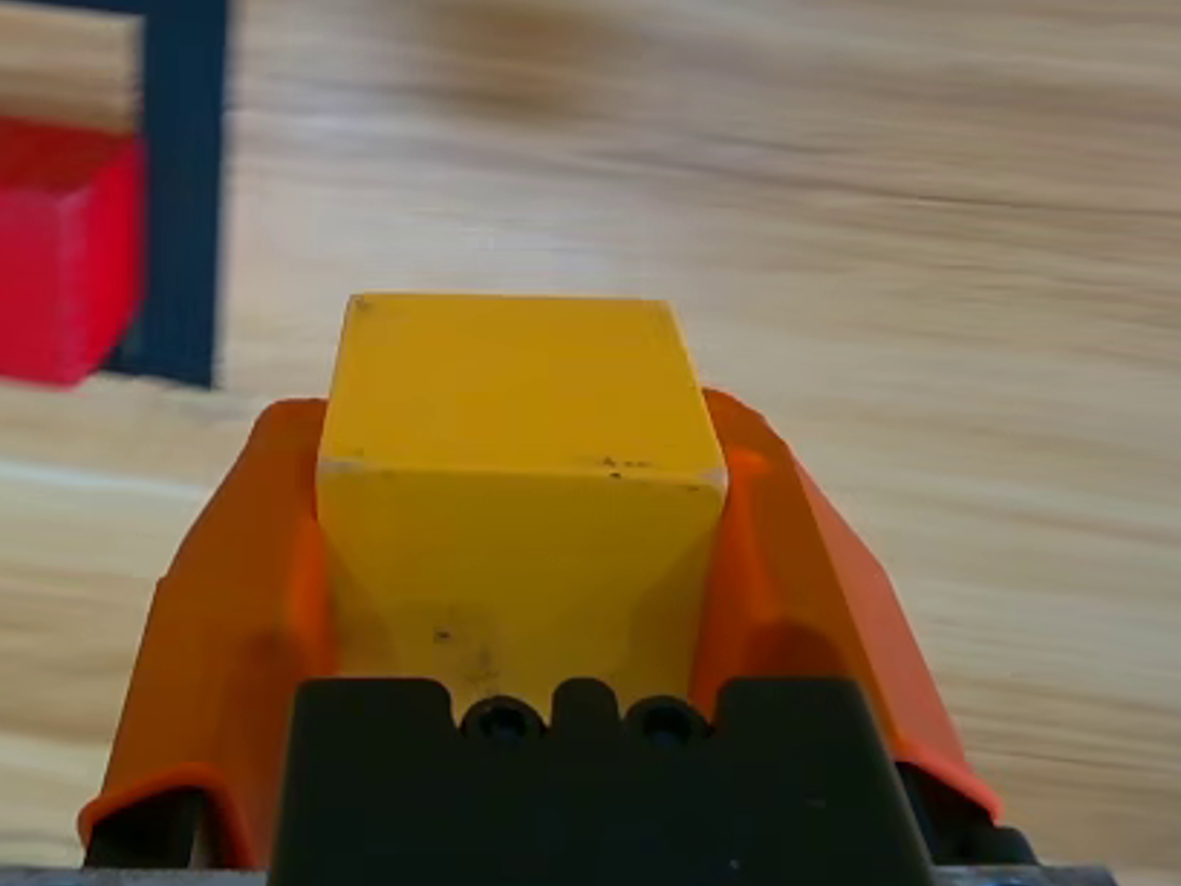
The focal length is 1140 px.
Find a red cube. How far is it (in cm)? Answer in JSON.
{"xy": [4, 238], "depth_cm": 20.4}
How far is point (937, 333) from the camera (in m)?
0.25
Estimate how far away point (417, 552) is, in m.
0.12
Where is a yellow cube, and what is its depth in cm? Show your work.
Location: (524, 468)
Opposite edges: (319, 502), (720, 502)
Size in the image = 720 − 319 = 401 px
Actual size ≈ 4.1 cm
Depth = focal length × actual size ÷ size in the image = 1140 × 4.1 ÷ 401 = 11.7 cm
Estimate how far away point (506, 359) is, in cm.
13.1
